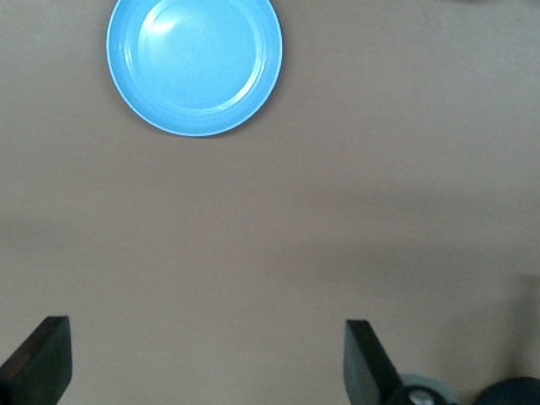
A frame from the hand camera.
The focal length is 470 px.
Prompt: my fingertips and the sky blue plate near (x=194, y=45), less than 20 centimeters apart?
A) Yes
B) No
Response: B

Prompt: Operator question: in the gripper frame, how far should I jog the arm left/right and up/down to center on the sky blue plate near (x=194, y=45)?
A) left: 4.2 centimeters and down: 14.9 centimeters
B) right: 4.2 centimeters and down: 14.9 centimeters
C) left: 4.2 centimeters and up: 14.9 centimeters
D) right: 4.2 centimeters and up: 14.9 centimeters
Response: C

